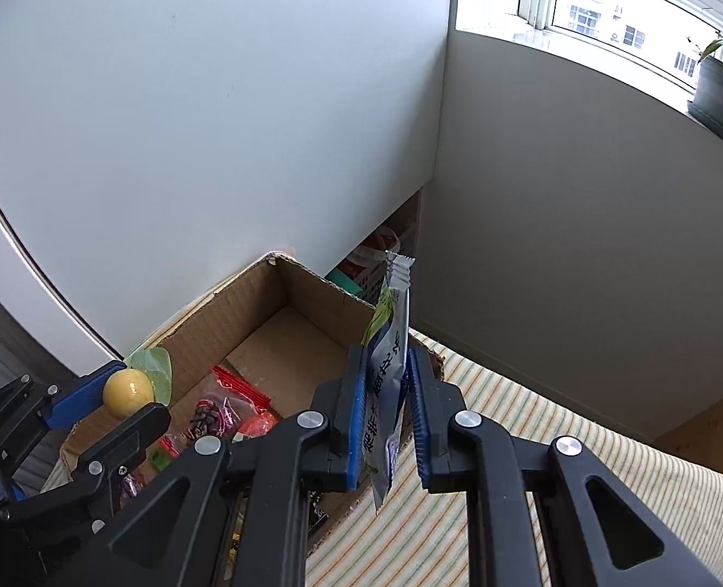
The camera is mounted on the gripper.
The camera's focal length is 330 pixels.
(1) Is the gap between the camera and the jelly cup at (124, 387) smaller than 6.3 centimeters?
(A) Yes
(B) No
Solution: B
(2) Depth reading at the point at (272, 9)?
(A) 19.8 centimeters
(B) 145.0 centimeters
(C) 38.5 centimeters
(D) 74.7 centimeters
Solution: A
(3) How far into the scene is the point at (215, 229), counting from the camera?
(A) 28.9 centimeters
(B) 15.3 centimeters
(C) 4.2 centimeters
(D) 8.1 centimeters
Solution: A
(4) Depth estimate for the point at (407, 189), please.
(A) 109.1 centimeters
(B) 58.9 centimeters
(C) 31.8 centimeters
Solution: B
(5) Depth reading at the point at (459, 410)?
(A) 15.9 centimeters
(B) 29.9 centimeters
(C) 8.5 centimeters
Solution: C
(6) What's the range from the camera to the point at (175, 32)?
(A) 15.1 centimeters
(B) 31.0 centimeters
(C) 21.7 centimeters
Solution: A
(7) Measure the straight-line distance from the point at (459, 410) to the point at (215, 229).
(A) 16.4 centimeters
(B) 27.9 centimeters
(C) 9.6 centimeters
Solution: B
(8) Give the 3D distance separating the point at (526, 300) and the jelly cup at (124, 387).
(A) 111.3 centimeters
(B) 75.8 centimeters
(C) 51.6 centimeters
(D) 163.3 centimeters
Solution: B
